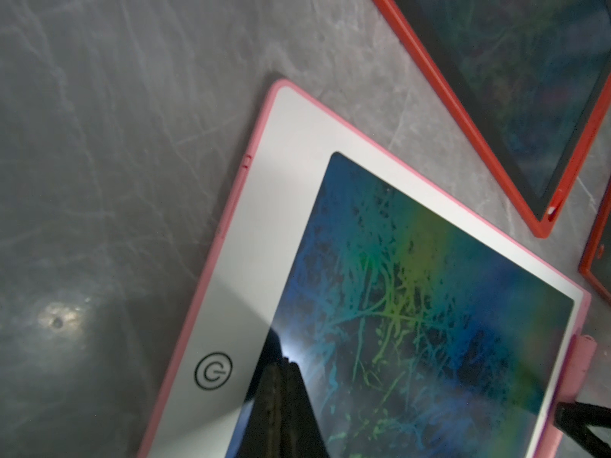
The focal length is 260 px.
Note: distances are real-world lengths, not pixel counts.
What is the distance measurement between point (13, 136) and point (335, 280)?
101 millimetres

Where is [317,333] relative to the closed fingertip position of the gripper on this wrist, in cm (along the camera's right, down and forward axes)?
(1.0, -1.3, 0.4)

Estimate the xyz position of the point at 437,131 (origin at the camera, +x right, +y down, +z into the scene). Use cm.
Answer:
(5.9, -4.1, 11.8)

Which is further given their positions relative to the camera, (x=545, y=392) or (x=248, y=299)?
(x=545, y=392)

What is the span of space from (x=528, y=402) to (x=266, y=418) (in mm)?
202

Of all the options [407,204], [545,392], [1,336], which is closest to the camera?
[1,336]

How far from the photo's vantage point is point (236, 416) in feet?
0.293

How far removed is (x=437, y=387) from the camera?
13.3 cm

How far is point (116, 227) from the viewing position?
7.0cm

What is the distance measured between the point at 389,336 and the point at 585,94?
7.07 inches

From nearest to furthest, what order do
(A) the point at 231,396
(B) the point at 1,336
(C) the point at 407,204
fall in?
(B) the point at 1,336 < (A) the point at 231,396 < (C) the point at 407,204

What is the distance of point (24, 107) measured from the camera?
59mm

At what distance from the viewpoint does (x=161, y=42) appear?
70mm

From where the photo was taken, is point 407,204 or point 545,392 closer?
point 407,204

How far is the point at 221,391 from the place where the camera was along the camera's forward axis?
0.282ft

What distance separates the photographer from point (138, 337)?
0.075 metres

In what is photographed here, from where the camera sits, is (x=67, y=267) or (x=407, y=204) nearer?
(x=67, y=267)

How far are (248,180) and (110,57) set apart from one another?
47 millimetres

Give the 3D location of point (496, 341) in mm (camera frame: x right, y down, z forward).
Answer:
(108, 60, 151)

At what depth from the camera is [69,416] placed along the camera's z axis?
70mm

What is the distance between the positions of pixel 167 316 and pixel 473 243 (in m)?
0.139

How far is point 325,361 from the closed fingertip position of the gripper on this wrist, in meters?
0.015

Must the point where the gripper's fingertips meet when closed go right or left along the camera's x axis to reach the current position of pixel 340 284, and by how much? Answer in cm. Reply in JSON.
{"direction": "right", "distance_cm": 1.9}

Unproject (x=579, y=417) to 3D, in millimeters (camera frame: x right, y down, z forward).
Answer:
(196, 126, 195)

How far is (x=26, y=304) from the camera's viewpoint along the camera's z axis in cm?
6.3

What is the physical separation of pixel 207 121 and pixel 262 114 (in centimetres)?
1.7

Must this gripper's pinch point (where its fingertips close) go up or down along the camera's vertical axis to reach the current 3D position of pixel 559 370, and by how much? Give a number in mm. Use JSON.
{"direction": "down", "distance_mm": 41}
